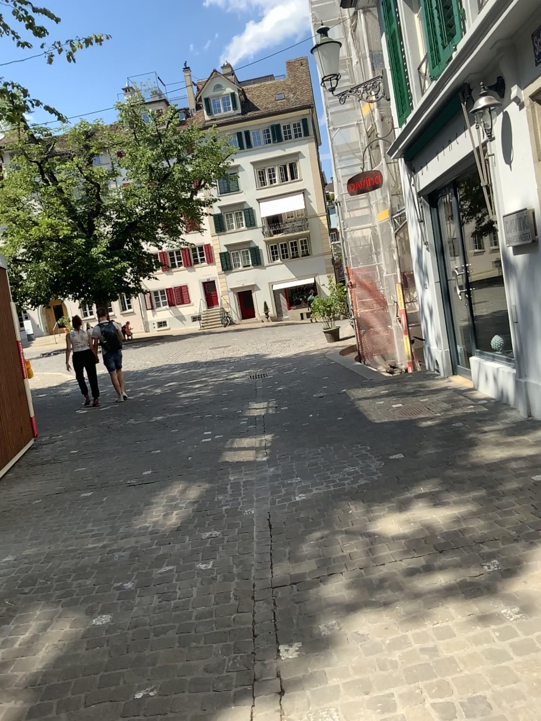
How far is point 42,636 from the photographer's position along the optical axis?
2.87 meters

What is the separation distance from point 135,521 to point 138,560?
69 centimetres

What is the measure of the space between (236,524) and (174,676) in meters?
1.58

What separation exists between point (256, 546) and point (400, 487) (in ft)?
3.64

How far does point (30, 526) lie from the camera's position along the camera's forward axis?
4.41m

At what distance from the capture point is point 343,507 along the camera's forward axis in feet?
12.9

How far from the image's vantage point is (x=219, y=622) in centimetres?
277

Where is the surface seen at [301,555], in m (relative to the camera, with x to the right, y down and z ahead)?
(0.17, 1.09, 3.35)

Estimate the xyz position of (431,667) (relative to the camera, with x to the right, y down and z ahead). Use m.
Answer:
(0.58, 1.11, 2.17)

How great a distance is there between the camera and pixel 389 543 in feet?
10.7

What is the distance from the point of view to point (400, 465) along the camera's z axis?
4.55 m

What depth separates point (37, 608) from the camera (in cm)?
317

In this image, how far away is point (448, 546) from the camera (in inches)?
121

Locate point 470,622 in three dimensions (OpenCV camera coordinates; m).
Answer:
(0.79, 1.05, 2.38)

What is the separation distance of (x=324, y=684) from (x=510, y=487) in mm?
1962

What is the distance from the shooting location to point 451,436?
4996 millimetres
